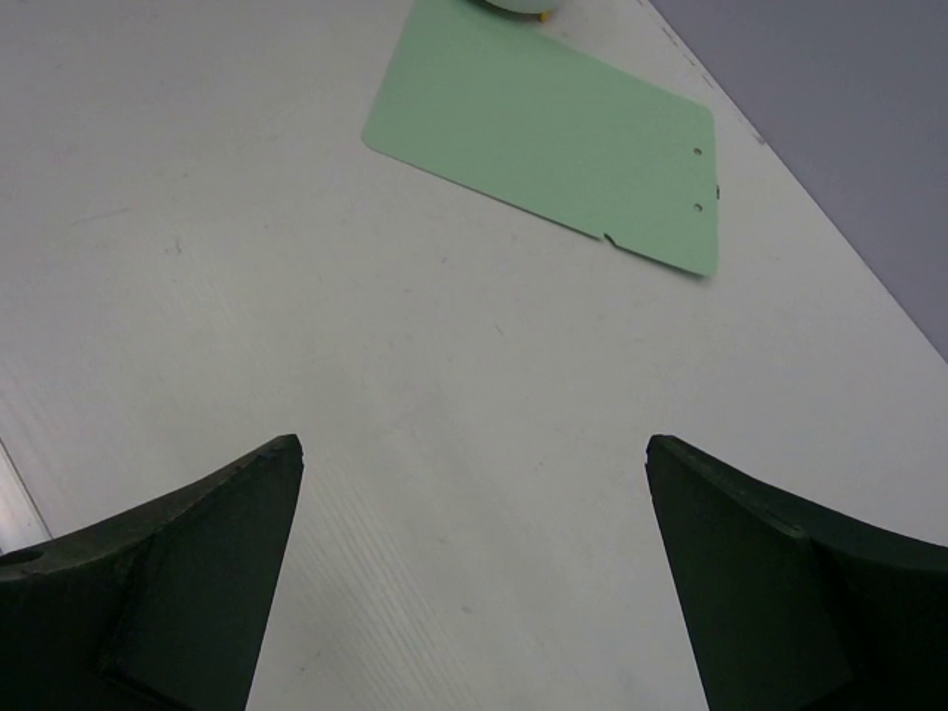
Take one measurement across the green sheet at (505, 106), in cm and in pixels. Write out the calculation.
True size ~ 31.3 cm
Endpoints: (392, 62), (715, 190)
Size in pixels = sqrt((715 - 392)**2 + (190 - 62)**2) = 347 px
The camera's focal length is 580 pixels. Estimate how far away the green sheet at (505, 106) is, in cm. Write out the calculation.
Depth = focal length * true size / size in pixels = 580 * 31.3 / 347 = 52.3 cm
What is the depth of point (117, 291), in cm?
32.3
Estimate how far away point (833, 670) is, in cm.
7.2
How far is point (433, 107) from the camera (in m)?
0.465
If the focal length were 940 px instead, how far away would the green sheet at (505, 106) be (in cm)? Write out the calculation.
Depth = focal length * true size / size in pixels = 940 * 31.3 / 347 = 84.8 cm
